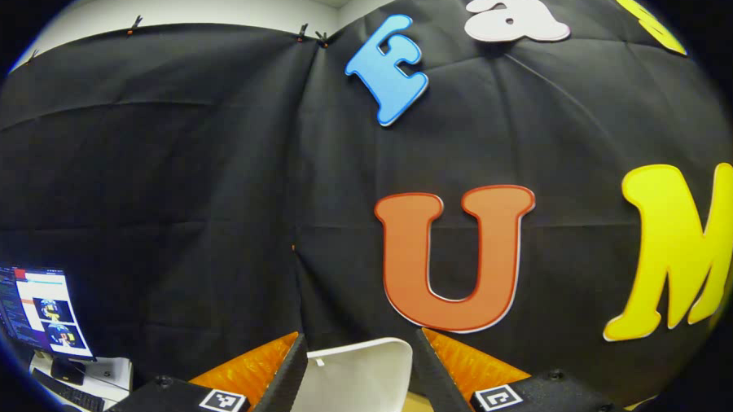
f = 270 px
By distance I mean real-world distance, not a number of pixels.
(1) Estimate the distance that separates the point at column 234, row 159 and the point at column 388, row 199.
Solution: Approximately 17.0 inches
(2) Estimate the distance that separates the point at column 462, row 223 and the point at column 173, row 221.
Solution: Approximately 27.0 inches
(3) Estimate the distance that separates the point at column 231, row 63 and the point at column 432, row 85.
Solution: Approximately 24.7 inches
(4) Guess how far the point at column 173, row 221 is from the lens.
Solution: Approximately 21.7 inches
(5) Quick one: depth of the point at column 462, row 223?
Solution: Approximately 17.2 inches
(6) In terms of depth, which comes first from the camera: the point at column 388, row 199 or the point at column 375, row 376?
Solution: The point at column 375, row 376
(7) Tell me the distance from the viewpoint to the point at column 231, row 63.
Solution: Approximately 24.9 inches
